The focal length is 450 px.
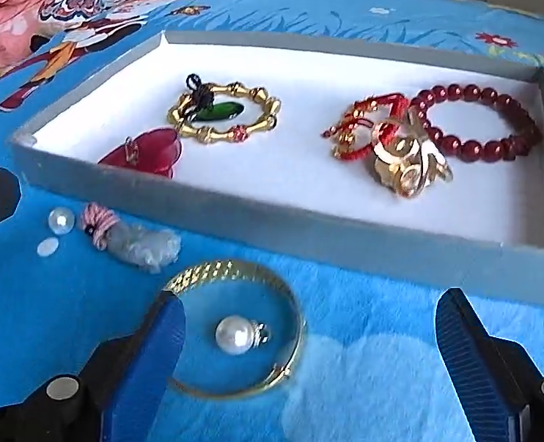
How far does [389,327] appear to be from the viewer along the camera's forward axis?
16.2 centimetres

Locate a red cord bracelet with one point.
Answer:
[366,132]

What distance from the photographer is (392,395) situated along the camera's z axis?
0.463 ft

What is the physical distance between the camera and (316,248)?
0.592 feet

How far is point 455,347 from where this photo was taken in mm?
97

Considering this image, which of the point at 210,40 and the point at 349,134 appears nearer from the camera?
the point at 349,134

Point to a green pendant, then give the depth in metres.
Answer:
(225, 113), 0.269 metres

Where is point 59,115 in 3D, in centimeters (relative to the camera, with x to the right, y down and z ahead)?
(-13.8, -6.5, 26.4)

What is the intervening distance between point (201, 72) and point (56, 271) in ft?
0.613

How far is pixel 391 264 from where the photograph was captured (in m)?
0.169

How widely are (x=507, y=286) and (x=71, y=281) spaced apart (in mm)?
185

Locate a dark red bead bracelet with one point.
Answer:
(480, 124)

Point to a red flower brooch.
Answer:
[146,152]

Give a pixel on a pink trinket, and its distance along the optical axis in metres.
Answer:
(132,238), 0.193 metres

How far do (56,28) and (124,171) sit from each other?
710 mm

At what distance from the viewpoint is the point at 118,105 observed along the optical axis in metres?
0.299

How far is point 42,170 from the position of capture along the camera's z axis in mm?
231

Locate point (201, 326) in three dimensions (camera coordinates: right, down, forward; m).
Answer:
(-0.028, 0.041, 0.171)

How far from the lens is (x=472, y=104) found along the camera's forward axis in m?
0.263

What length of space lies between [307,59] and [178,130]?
107mm

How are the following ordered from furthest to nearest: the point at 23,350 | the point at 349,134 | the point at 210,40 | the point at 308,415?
the point at 210,40 > the point at 349,134 > the point at 23,350 > the point at 308,415

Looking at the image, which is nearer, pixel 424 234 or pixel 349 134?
pixel 424 234

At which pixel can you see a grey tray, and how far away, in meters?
[308, 227], 0.172 meters
